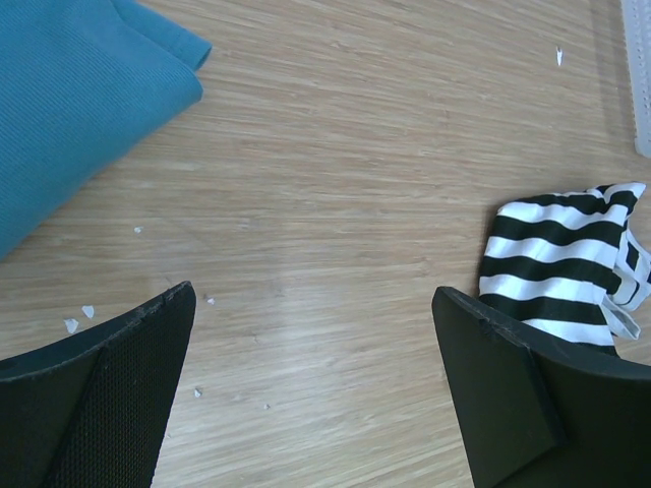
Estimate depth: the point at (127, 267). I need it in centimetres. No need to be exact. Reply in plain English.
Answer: In camera coordinates, the point at (127, 267) has a depth of 23 cm.
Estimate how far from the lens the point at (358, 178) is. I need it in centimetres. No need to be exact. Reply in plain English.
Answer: In this image, the depth of the point at (358, 178) is roughly 30 cm.
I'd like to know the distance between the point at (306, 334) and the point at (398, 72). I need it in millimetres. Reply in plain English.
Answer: The actual distance between the point at (306, 334) and the point at (398, 72) is close to 227 mm.
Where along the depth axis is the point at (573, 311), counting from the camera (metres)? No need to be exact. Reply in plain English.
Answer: Looking through the camera, the point at (573, 311) is about 0.35 m away.
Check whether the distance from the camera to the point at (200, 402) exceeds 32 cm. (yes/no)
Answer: No
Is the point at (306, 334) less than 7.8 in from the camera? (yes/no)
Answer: No
